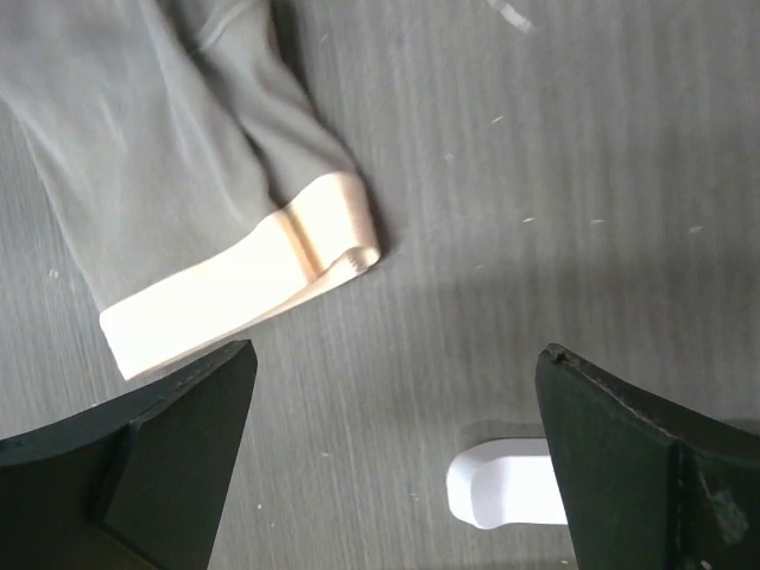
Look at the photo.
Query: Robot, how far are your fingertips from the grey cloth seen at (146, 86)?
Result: ~20.1 centimetres
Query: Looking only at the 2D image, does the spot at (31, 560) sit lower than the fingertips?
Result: yes
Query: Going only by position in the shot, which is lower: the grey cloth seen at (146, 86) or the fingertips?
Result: the fingertips
